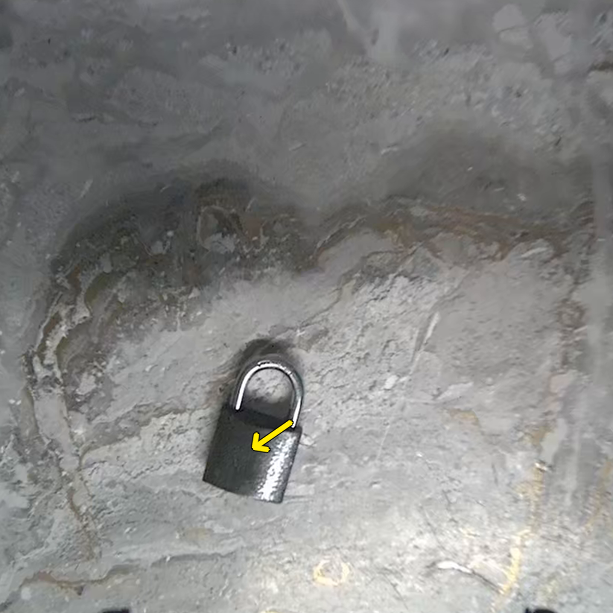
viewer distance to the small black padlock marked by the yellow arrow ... 187 mm
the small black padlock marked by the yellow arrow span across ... 32 mm
